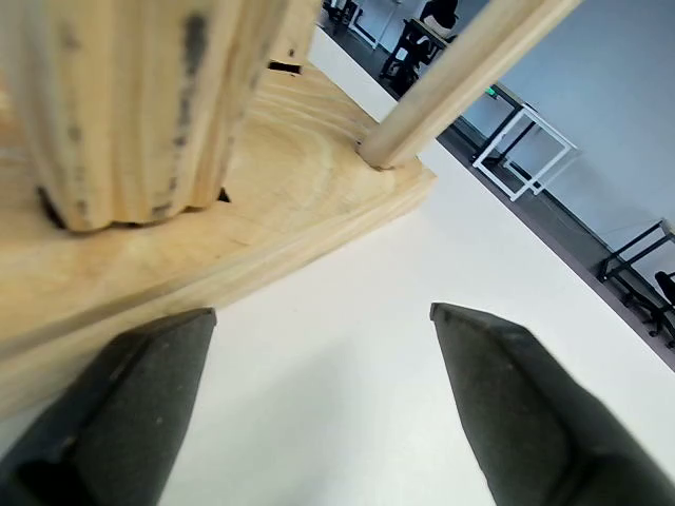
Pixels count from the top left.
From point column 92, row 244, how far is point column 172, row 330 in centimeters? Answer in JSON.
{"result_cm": 3.6}
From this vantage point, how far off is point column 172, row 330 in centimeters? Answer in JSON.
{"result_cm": 7.2}
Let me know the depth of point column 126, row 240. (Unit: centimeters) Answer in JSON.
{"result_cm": 8.8}
